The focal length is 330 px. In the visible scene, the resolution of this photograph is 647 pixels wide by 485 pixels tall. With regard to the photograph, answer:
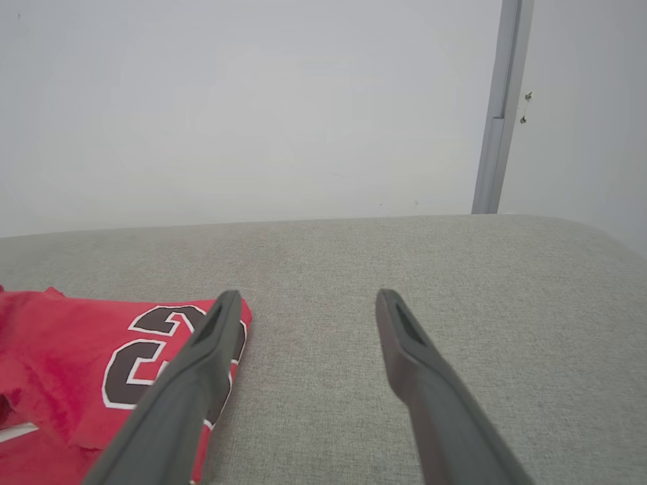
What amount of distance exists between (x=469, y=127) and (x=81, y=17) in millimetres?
667

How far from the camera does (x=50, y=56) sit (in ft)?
1.743

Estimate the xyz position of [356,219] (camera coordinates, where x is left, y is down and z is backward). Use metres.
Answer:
(-0.045, -0.031, -0.458)

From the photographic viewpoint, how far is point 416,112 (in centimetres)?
56.2

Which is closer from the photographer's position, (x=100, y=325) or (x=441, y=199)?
(x=100, y=325)

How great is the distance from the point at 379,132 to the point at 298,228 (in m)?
0.255

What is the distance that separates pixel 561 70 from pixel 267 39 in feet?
1.597

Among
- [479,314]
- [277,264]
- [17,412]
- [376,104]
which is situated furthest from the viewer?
[376,104]

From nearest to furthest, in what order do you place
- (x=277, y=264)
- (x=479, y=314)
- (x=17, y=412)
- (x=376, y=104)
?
(x=17, y=412) < (x=479, y=314) < (x=277, y=264) < (x=376, y=104)

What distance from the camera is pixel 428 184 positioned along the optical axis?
2.034ft

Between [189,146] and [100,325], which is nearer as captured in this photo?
[100,325]

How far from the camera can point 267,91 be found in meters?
0.552

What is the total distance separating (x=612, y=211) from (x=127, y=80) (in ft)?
3.073

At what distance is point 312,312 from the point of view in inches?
11.47

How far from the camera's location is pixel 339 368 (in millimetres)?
242

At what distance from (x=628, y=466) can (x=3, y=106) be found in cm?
95.0

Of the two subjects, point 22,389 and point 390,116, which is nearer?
point 22,389

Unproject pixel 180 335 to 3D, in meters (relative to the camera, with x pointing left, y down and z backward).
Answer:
(0.095, 0.062, -0.216)

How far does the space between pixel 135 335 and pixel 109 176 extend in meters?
0.560

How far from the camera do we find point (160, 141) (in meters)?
0.598

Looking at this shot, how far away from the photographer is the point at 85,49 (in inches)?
20.69

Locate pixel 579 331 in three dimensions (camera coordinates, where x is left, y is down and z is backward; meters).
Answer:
(-0.195, 0.068, -0.264)

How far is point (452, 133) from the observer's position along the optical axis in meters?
0.576
